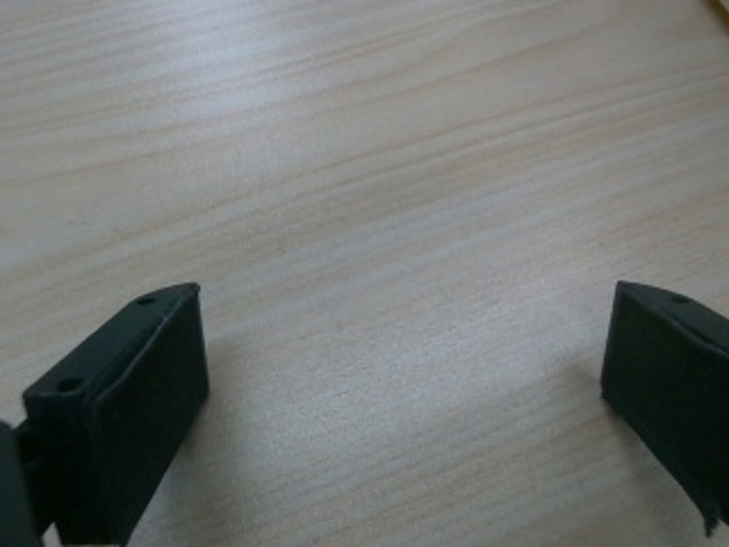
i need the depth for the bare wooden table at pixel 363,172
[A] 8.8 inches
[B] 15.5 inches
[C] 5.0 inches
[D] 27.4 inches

[C] 5.0 inches

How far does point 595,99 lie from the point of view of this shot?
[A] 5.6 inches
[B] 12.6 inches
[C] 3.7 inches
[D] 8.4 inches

[A] 5.6 inches

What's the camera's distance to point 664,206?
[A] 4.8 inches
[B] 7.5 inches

[A] 4.8 inches

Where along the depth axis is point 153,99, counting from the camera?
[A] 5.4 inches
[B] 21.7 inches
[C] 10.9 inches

[A] 5.4 inches

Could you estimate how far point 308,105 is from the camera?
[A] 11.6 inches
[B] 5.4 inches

[B] 5.4 inches

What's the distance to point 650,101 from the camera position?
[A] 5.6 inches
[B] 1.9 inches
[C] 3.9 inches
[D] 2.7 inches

[A] 5.6 inches

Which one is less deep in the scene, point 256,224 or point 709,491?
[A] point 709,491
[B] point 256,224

[A] point 709,491

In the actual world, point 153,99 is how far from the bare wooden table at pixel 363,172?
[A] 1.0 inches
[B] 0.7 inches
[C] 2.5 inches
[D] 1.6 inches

[C] 2.5 inches

